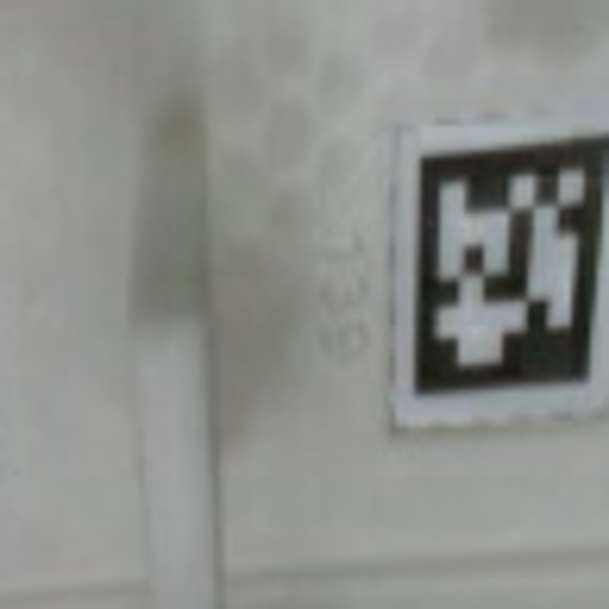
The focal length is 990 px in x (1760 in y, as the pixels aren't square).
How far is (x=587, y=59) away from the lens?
107 millimetres

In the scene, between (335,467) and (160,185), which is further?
(335,467)

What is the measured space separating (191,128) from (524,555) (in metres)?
0.056

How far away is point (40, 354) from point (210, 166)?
0.025 metres

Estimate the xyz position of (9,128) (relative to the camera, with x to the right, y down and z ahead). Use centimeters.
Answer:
(-3.2, -1.1, 10.3)

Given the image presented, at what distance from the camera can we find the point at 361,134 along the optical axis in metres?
0.108

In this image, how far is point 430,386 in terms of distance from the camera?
4.79 inches

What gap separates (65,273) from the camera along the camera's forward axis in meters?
0.111

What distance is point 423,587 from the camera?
0.436ft

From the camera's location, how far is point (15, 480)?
121mm

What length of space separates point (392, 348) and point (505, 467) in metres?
0.018

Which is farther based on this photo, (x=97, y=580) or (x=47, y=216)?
(x=97, y=580)

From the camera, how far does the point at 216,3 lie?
0.101m

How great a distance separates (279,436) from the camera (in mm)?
122

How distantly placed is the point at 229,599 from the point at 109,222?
3.7 cm

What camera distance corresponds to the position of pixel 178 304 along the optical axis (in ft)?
0.307

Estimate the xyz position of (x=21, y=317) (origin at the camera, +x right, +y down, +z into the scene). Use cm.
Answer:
(-3.3, 0.1, 11.2)

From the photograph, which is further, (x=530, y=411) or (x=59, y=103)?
(x=530, y=411)

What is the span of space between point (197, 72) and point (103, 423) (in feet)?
0.099

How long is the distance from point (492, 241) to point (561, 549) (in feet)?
0.098

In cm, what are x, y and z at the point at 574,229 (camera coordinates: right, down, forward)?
(3.0, -0.5, 11.5)
